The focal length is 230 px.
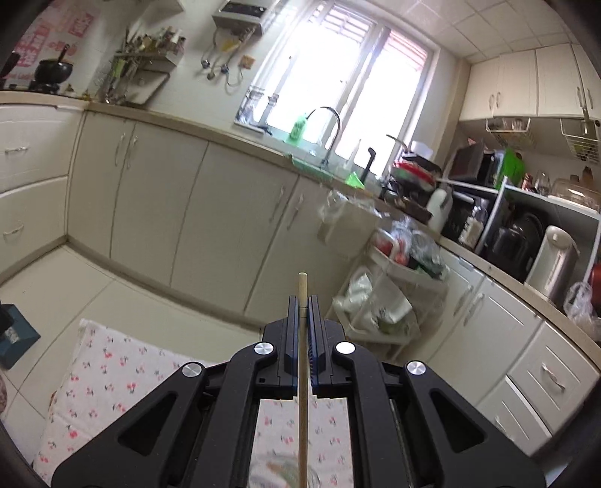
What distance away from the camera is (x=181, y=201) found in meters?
0.837

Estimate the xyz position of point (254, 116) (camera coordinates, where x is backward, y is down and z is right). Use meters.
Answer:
(-1.294, -0.813, -0.282)

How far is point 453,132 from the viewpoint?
1.272 m

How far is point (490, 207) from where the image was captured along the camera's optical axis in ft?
2.888

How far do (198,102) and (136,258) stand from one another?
99.1cm

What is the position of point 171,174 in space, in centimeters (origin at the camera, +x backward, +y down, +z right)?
(-79.5, -27.7, -50.4)

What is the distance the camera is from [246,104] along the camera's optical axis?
4.040ft

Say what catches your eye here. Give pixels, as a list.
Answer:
- cherry-print tablecloth [113,379]

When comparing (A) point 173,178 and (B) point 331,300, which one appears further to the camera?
(B) point 331,300

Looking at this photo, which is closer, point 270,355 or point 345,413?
point 270,355

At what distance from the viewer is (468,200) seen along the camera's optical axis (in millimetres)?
1009

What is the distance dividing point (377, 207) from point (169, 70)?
1538 mm

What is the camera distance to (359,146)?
1.381 meters

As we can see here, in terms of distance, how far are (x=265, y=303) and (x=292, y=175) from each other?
566mm

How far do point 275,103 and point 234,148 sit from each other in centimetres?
74.8

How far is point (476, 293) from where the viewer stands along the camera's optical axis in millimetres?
696

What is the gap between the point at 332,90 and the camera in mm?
1334
